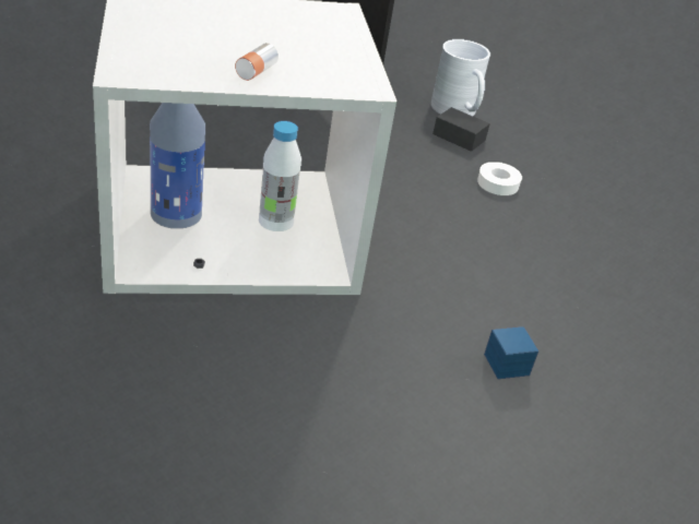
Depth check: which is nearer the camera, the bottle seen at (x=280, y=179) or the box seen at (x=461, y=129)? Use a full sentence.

Of the bottle seen at (x=280, y=179) and the box seen at (x=461, y=129), the shallower in depth is the bottle.

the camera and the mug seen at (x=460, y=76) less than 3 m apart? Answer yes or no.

yes

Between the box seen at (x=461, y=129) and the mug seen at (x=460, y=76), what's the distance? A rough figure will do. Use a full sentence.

In the real scene, the box seen at (x=461, y=129) and the mug seen at (x=460, y=76) are separated by 0.11 m, point to point.

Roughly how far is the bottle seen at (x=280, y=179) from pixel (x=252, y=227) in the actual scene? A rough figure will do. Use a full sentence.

The real-world distance between the bottle seen at (x=280, y=179) and pixel (x=252, y=227) is approximately 0.09 m.

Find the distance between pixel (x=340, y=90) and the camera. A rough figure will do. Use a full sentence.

Looking through the camera, pixel (x=340, y=90) is about 0.96 m away.

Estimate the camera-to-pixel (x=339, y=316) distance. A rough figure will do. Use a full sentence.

Relative to the camera, pixel (x=339, y=316) sits at a depth of 1.09 m.

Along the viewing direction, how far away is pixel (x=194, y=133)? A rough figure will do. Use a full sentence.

Measured from the camera, pixel (x=194, y=133) is 1.09 m away.

